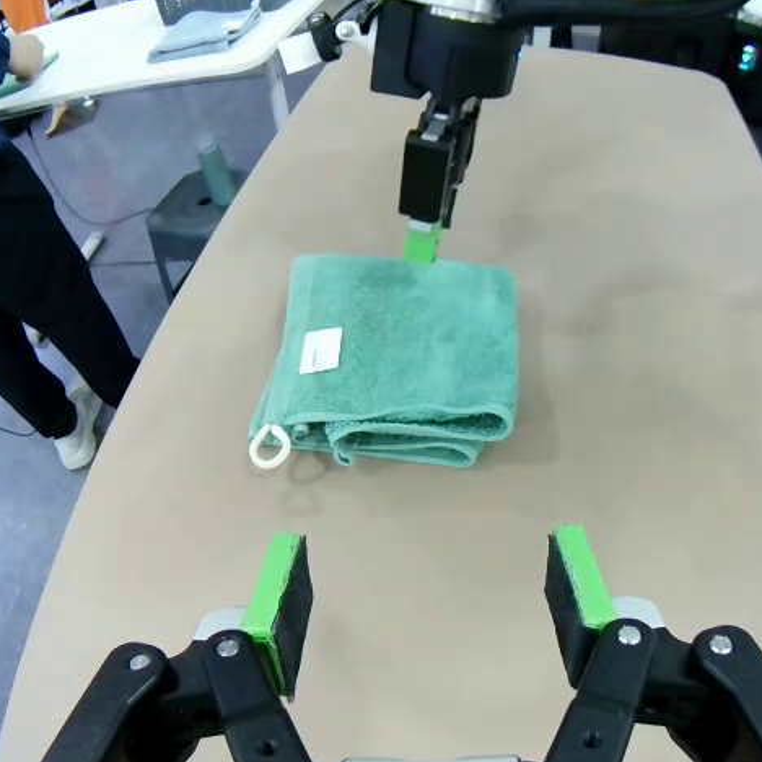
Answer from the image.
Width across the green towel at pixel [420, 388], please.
17.3 cm
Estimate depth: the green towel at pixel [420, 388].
39.8 cm
